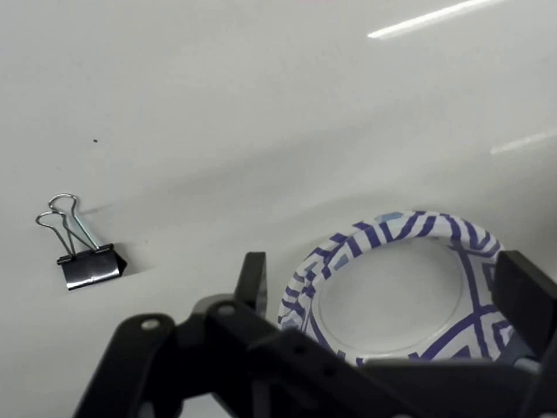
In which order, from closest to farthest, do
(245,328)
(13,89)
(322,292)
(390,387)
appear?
1. (390,387)
2. (245,328)
3. (13,89)
4. (322,292)

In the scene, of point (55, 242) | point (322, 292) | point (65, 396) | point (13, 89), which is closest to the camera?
point (13, 89)

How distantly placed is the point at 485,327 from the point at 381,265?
0.086 meters

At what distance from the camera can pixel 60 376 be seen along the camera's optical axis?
1.005ft

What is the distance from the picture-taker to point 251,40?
0.726 feet

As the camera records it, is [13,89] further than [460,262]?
No

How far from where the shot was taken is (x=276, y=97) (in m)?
0.234

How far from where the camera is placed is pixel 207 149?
24.4 centimetres

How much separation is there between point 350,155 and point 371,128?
19 mm

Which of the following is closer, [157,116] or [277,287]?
[157,116]

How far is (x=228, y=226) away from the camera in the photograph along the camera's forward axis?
0.870 feet

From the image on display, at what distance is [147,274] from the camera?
0.276 m

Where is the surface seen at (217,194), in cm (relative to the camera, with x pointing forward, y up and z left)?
(25.6, 0.8, 3.6)

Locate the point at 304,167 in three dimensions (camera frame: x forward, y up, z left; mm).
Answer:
(252, 25, -15)

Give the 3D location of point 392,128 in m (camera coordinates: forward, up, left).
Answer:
(0.245, 0.047, -0.066)

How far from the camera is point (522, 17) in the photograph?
0.733 feet

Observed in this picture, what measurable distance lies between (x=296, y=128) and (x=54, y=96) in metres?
0.127

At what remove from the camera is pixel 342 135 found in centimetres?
24.5

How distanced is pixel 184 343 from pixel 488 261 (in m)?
0.204

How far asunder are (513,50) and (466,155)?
6.3 centimetres

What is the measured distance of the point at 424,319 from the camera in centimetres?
30.2

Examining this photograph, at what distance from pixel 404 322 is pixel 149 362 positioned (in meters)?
0.245
